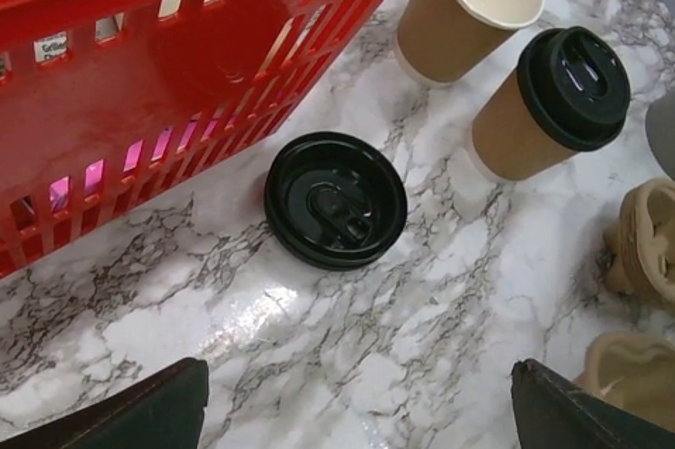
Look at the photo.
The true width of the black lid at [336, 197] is 3.6 inches.
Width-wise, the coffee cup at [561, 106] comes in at 3.1 inches.
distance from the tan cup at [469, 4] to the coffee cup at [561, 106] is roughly 3.5 inches
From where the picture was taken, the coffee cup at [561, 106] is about 13.8 inches away.
